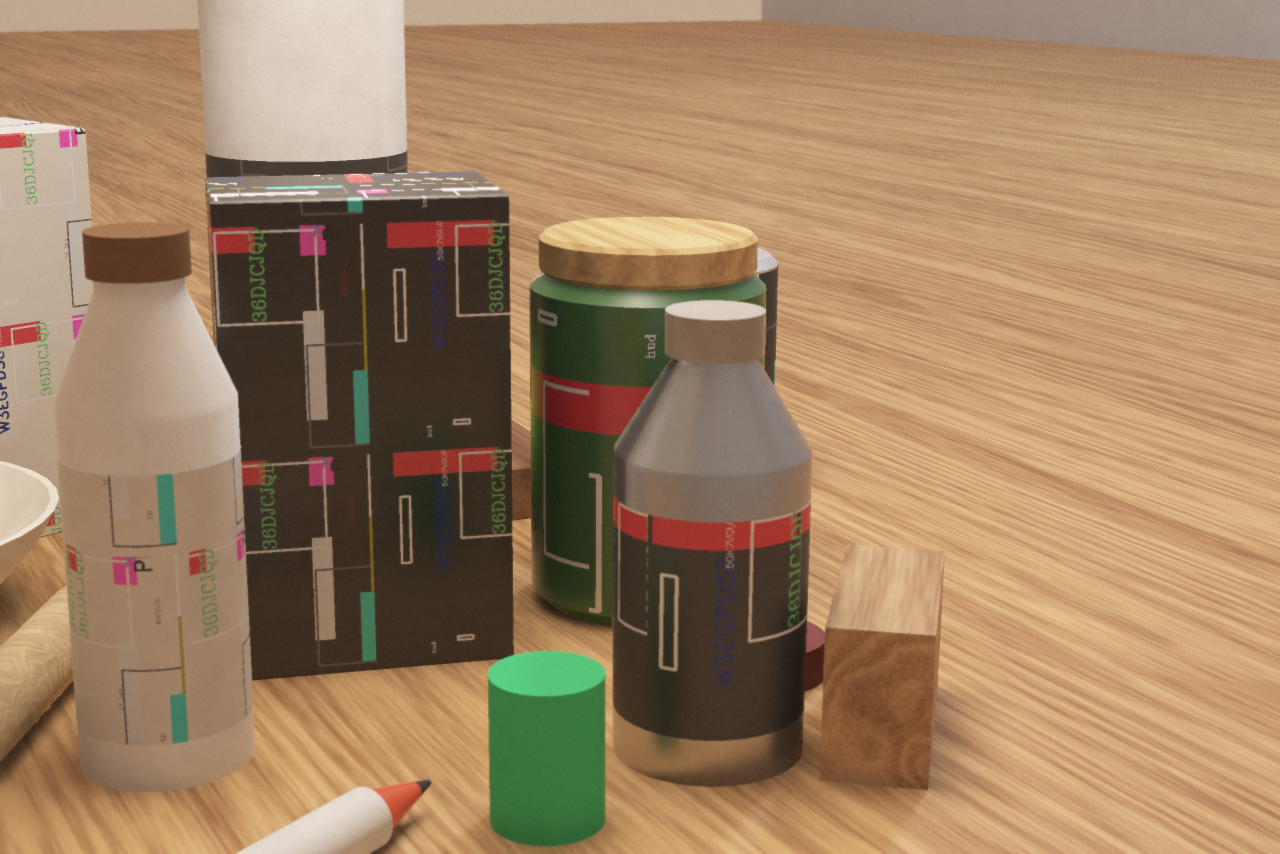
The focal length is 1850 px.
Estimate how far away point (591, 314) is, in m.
0.653
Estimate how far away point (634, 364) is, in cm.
65.3
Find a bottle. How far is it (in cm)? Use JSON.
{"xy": [711, 561], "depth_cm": 53.9}
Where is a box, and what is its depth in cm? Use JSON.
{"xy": [369, 414], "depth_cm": 62.0}
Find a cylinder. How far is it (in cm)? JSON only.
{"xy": [547, 747], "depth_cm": 51.2}
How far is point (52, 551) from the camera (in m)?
0.765
